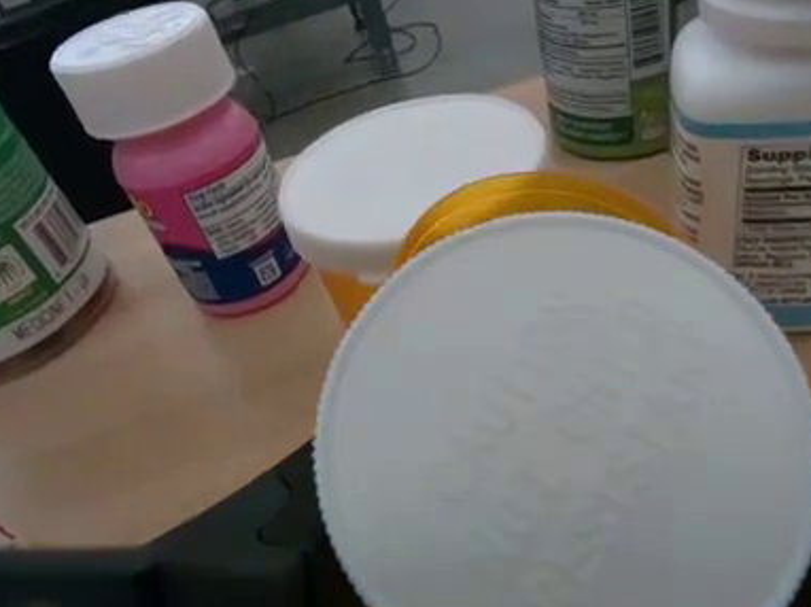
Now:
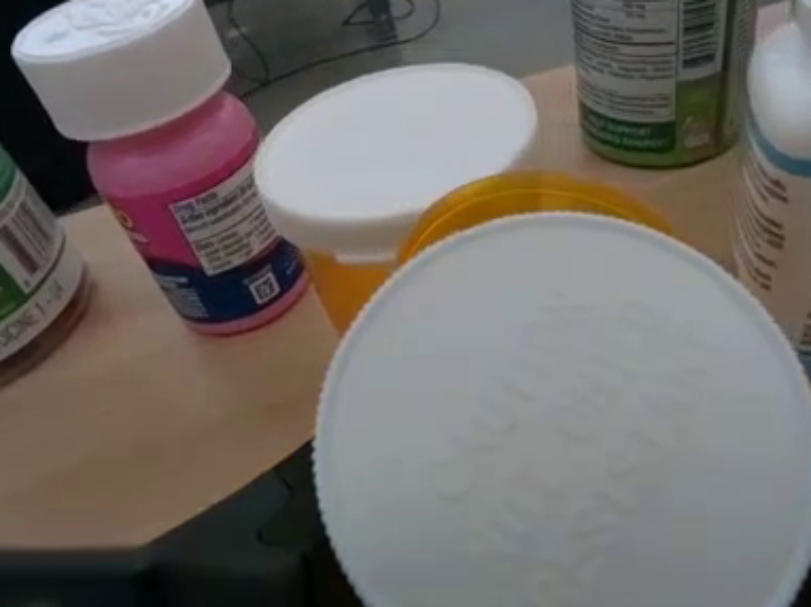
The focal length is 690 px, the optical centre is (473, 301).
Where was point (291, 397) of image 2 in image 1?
[292, 364]
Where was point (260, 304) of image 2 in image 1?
[263, 286]
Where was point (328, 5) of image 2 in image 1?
[331, 44]
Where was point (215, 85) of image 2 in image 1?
[222, 91]
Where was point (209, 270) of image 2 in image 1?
[219, 254]
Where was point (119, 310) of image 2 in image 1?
[139, 297]
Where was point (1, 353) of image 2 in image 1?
[35, 337]
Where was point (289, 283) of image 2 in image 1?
[290, 267]
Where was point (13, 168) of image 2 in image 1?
[46, 175]
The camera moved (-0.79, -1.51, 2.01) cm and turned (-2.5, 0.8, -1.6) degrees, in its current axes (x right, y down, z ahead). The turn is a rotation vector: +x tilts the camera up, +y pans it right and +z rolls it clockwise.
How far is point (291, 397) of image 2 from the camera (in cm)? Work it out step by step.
In image 1: (292, 364)
Lens distortion: small
With the camera's turn undone = (292, 364) rotated by (2.5, -0.8, 1.6) degrees = (281, 329)
Parallax in y = 329 - 397 = -68 px
Pixels from centre = 329 - 301 = 28 px
Depth = (focal length * move down - pixels from centre * move ahead) / parallax = (690 * (-1.51) - 28 * 2.01) / (-68) = (-1041.9 - 56.28) / (-68) = -1098.18 / (-68) = 16.1 cm
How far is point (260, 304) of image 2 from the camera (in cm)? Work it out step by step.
In image 1: (263, 286)
Lens distortion: small
With the camera's turn undone = (263, 286) rotated by (2.5, -0.8, 1.6) degrees = (253, 250)
Parallax in y = 250 - 304 = -54 px
Pixels from centre = 250 - 301 = -51 px
Depth = (focal length * move down - pixels from centre * move ahead) / parallax = (690 * (-1.51) - (-51) * 2.01) / (-54) = (-1041.9 - (-102.51)) / (-54) = -939.39 / (-54) = 17.4 cm
